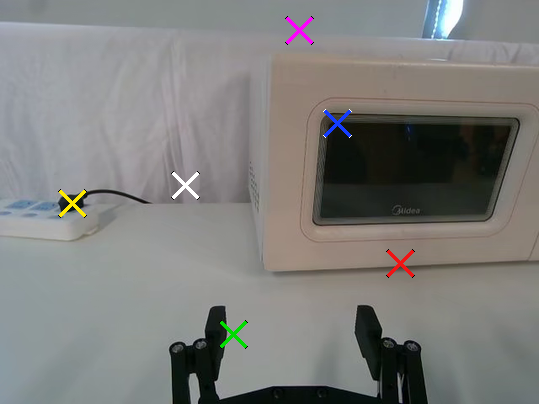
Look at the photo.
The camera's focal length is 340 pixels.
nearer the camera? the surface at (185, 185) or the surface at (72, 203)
The surface at (72, 203).
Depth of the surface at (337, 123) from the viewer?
~0.329 m.
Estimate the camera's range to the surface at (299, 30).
~0.820 m.
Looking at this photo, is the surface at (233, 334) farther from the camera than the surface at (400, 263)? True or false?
False.
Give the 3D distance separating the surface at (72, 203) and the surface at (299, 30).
~0.648 m.
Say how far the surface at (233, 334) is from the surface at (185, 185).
~0.415 m.
